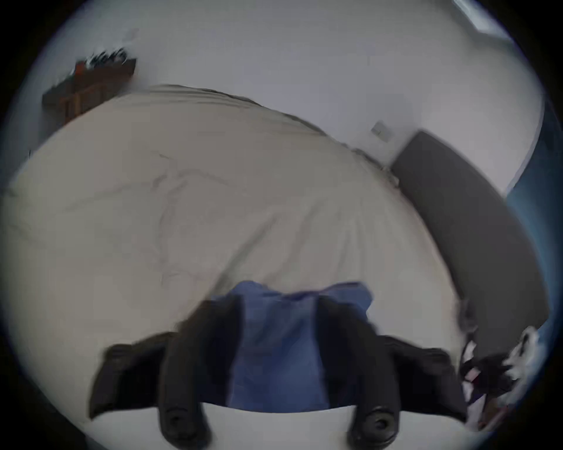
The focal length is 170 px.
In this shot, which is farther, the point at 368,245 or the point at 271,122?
the point at 271,122

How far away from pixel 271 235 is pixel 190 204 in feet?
0.490

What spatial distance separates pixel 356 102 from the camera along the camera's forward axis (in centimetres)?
83.9

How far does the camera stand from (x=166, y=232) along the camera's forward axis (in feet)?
0.684

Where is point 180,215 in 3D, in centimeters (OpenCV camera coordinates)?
(-16.2, -1.6, 23.5)

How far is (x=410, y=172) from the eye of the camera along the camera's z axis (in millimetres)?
933

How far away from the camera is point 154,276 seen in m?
0.166

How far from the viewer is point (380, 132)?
97.5cm

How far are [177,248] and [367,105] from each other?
1.291 m

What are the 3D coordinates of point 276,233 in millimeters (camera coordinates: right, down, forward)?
(-8, 13, 287)

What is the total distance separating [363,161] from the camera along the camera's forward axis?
90.0 cm

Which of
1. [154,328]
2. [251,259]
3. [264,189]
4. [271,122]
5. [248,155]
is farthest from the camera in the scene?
[271,122]

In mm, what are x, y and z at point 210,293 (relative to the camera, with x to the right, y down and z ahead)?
(-88, 84, 185)

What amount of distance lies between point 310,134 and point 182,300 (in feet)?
2.993

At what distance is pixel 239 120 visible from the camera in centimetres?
58.8

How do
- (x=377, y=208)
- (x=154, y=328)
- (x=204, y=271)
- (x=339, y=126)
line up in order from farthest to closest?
(x=339, y=126) → (x=377, y=208) → (x=204, y=271) → (x=154, y=328)

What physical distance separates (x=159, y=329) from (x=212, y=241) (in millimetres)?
143

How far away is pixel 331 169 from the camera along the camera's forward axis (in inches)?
22.69

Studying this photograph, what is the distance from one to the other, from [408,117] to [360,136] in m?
0.439

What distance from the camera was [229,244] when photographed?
23.9cm

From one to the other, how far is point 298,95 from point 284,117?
0.621 ft

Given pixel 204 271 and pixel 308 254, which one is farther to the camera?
pixel 308 254
